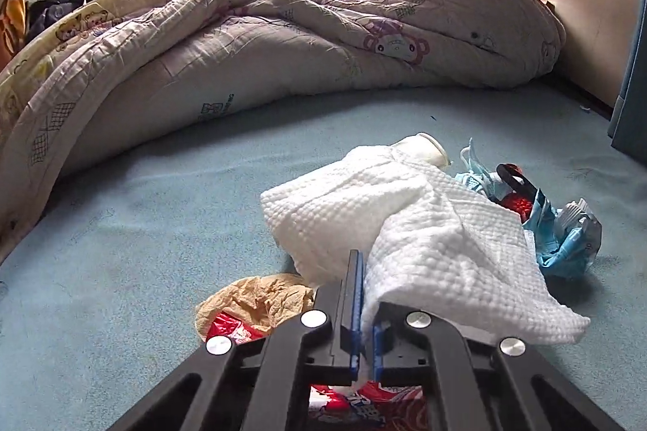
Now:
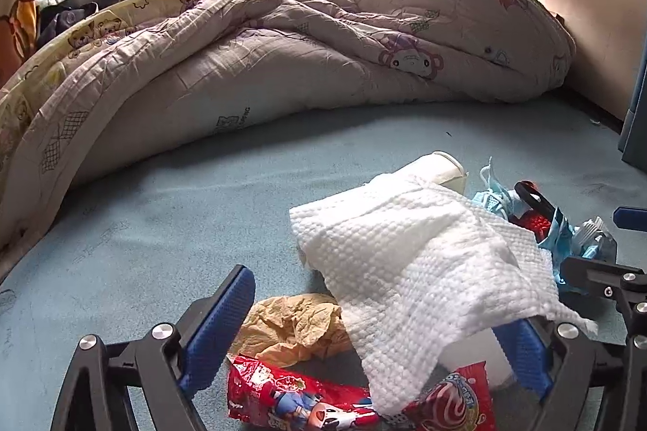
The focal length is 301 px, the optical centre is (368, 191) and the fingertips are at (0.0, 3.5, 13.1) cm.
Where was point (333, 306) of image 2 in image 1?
[305, 289]
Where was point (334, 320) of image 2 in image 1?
[307, 303]
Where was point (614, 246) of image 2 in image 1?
[598, 229]
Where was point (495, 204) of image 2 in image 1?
[475, 185]
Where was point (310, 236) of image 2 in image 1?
[278, 220]
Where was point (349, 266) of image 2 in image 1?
[313, 247]
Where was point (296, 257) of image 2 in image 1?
[272, 239]
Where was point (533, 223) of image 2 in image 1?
[515, 206]
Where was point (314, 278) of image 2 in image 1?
[289, 259]
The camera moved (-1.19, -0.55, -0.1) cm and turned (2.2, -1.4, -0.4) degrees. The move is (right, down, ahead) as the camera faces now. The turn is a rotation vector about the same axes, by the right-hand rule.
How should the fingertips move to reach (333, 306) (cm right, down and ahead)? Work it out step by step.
Match in image 1: (305, 289)
Lens distortion: too large to triangulate
Estimated depth ≈ 14.6 cm
Right of the camera ≈ -1.8 cm
Down from the camera ≈ 5.9 cm
Offset = (right, down, depth) − fingertips = (-1.8, 5.9, 14.6) − (0.0, 3.5, 13.1) = (-1.8, 2.4, 1.5) cm
Between the fingers? no
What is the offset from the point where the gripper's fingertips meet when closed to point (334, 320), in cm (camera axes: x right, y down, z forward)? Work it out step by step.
Match in image 1: (307, 303)
Lens distortion: too large to triangulate
Estimated depth ≈ 14.0 cm
Right of the camera ≈ -1.7 cm
Down from the camera ≈ 6.5 cm
Offset = (right, down, depth) − fingertips = (-1.7, 6.5, 14.0) − (0.0, 3.5, 13.1) = (-1.7, 3.0, 0.9) cm
Between the fingers? no
